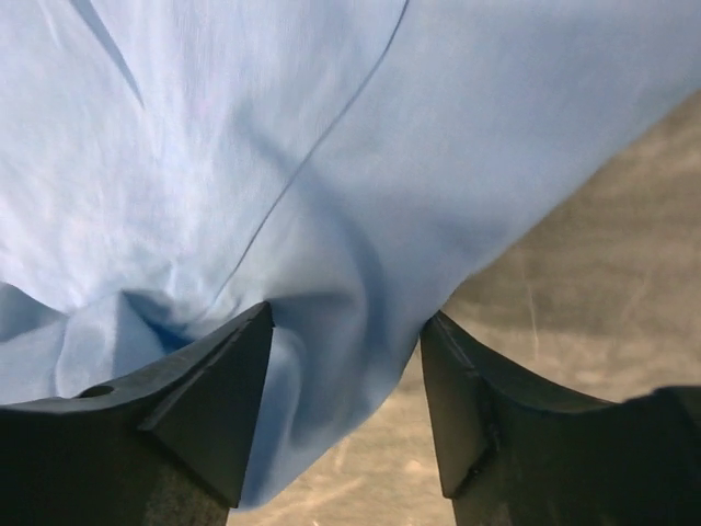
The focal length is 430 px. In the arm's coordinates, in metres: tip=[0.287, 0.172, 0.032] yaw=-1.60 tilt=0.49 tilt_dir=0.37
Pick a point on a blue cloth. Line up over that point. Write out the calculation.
Blue cloth: at (330, 159)
Going straight down, the gripper lands at: (350, 301)
Gap right in the picture ≈ -0.008 m
Gap up in the picture ≈ 0.050 m
Picture right, in the arm's axes = (cos(yaw), sin(yaw)) = (cos(-1.60), sin(-1.60)) = (-0.029, -1.000)
Picture up, in the arm's axes = (-sin(yaw), cos(yaw)) = (1.000, -0.029)
Move = gap right * picture right + gap up * picture up = -0.008 * (-0.029, -1.000) + 0.050 * (1.000, -0.029) = (0.050, 0.007) m
Target = tip + move = (0.287, 0.172) + (0.050, 0.007) = (0.337, 0.179) m
Distance to move = sqrt(0.050^2 + 0.007^2) = 0.050 m
Lined up to begin with (within 0.02 m)? 0.050 >= 0.02, so no
